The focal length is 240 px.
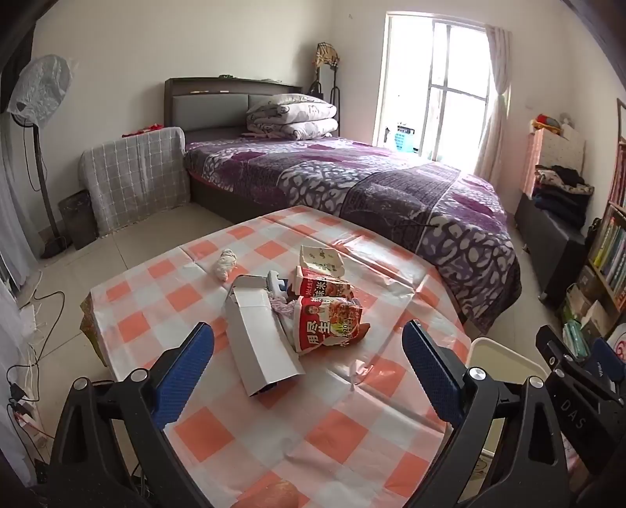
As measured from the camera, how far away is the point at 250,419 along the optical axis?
233mm

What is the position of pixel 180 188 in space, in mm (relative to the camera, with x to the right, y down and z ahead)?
(-804, -443, 1322)

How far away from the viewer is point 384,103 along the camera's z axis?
227.9 centimetres

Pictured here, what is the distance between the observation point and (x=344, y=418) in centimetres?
24.2

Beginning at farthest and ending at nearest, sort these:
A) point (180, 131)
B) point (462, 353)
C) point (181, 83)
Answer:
point (181, 83) > point (180, 131) > point (462, 353)

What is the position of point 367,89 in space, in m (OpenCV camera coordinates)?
(0.684, -1.958, 2.219)

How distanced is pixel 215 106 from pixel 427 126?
6.951 ft

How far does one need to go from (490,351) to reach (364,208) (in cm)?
50.8

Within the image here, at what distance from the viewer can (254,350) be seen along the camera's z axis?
0.843 ft

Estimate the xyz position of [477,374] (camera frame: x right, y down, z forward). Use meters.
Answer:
(0.060, 0.041, 0.063)

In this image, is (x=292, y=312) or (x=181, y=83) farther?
(x=181, y=83)

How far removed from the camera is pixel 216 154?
1.141 m

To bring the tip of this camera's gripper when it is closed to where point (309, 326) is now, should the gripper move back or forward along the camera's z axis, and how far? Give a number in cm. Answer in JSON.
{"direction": "forward", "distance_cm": 15.9}

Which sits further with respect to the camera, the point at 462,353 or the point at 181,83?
the point at 181,83

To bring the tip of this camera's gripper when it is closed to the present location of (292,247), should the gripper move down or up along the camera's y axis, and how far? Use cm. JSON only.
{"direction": "up", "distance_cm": 6.0}

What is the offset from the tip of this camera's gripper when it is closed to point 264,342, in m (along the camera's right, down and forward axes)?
(-0.051, 0.065, 0.141)

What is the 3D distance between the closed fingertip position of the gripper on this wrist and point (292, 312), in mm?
181

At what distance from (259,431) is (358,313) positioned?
7.52 inches

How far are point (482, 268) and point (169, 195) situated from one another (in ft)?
5.178

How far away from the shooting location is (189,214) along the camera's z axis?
4.205 ft

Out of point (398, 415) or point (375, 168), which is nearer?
point (398, 415)

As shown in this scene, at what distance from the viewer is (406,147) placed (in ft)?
8.202

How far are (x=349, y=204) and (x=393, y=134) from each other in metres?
2.416

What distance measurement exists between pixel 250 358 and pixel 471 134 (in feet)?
9.030

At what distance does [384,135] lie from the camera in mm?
2559

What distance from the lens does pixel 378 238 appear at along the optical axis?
62.4 cm

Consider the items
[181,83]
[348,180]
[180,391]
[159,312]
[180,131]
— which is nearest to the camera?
[180,391]
